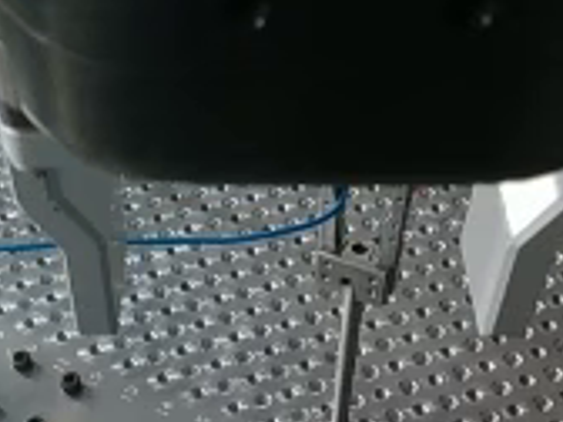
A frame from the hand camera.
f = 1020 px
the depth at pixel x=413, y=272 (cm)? 56.8
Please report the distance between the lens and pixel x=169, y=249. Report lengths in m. 0.573
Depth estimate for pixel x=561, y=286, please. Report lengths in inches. 22.2
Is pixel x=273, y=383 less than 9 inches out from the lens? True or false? false
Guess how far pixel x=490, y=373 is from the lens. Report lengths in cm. 51.9
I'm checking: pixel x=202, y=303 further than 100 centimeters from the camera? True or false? false
